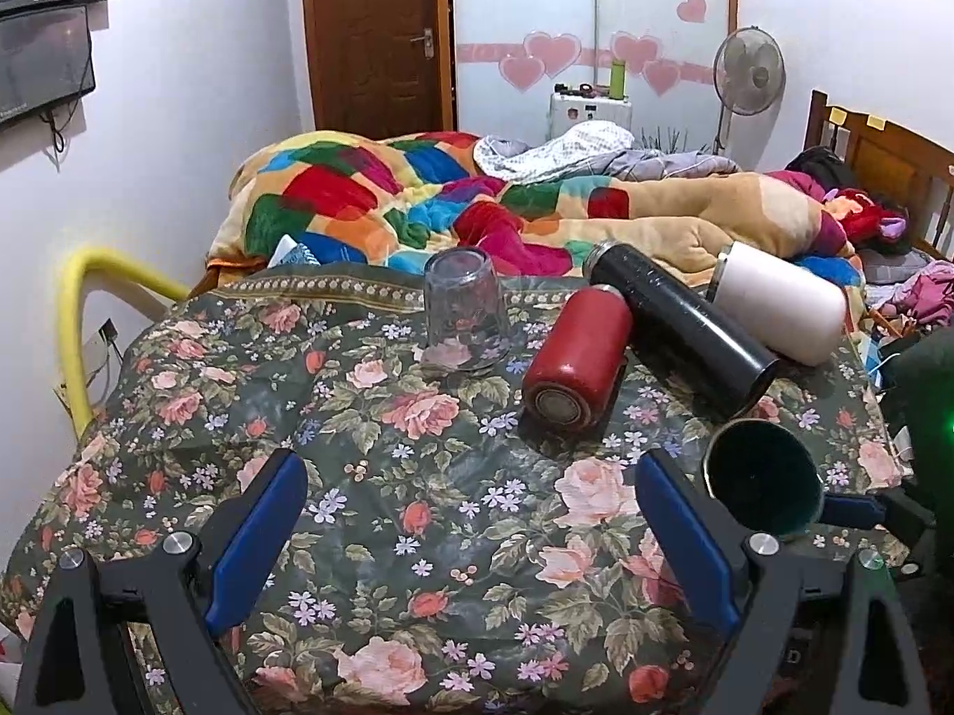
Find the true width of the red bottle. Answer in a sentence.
The true width of the red bottle is 56 mm.
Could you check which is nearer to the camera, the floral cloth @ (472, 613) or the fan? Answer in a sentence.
Weighing the floral cloth @ (472, 613) against the fan for camera distance, the nearer is the floral cloth.
